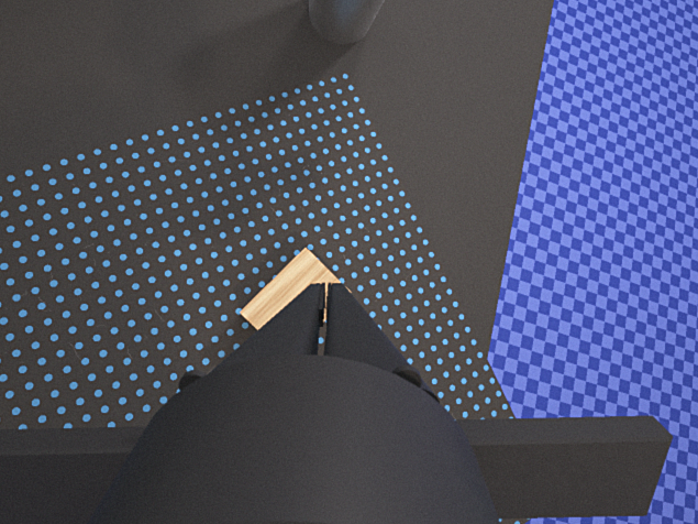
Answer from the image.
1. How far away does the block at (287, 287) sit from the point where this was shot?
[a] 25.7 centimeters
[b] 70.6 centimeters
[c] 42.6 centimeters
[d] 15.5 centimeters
a
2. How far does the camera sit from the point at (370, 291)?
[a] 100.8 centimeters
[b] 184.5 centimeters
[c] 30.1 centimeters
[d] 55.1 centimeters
c
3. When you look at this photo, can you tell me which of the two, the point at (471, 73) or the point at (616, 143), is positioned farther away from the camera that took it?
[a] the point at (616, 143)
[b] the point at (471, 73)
a
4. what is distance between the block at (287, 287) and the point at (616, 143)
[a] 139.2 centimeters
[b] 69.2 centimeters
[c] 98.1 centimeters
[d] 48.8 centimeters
a
